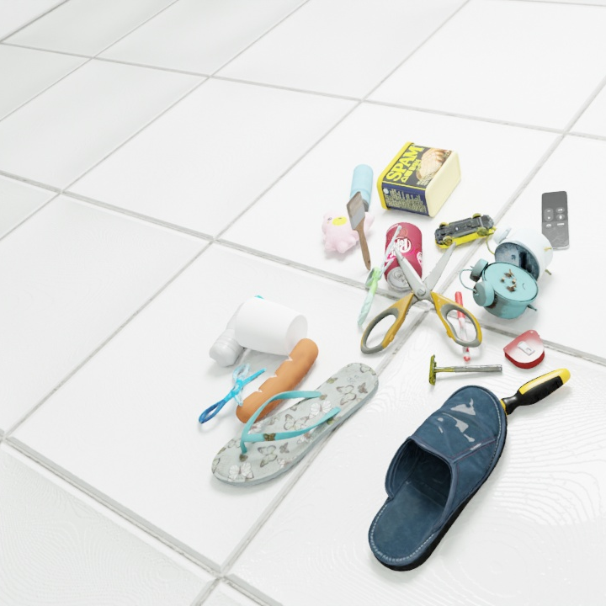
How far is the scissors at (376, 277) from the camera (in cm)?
121.5
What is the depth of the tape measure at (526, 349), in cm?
111.2
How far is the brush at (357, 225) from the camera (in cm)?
127.8
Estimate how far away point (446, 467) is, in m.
0.921
